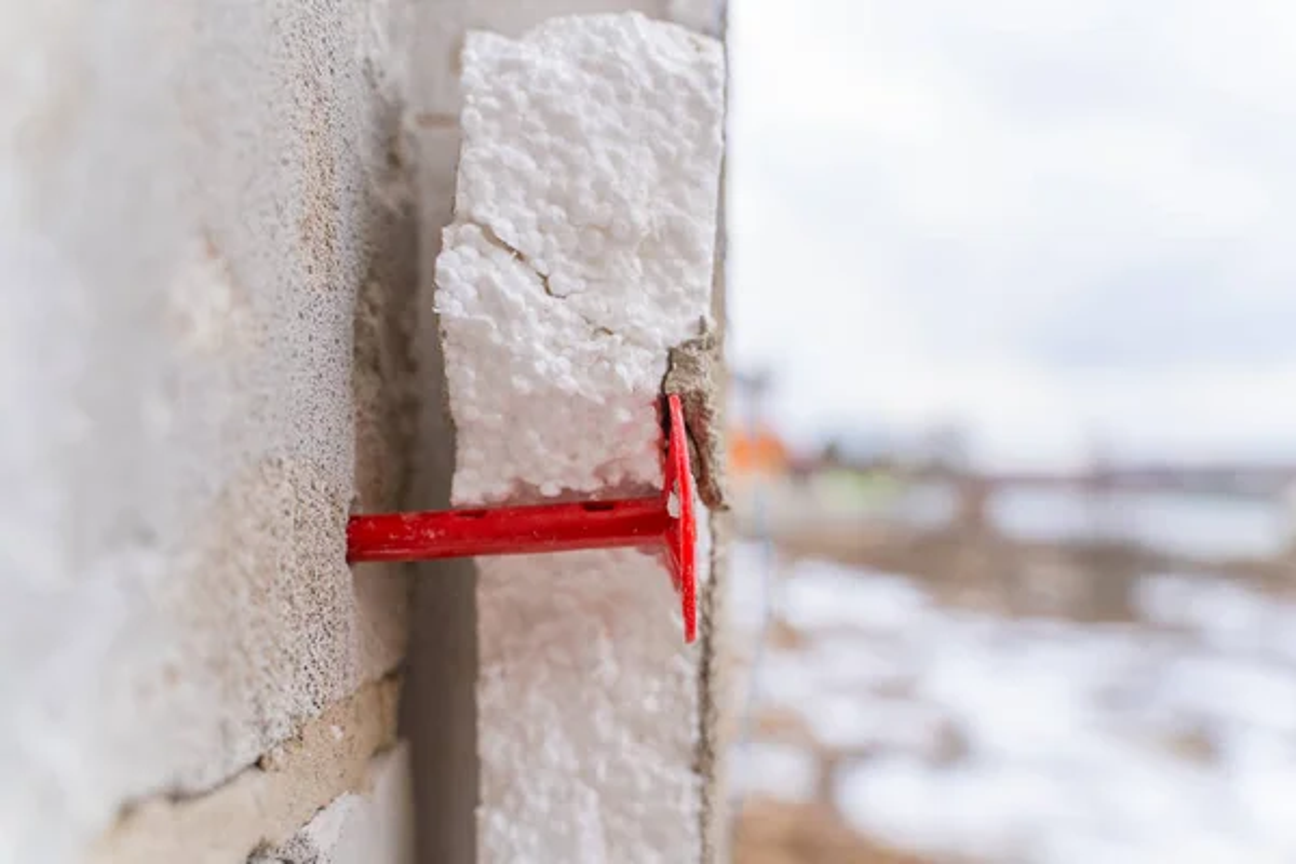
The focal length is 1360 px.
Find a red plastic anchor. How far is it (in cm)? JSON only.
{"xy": [554, 525], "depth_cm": 33.3}
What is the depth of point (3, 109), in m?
0.216
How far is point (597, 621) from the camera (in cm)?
36.7
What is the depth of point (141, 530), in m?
0.239
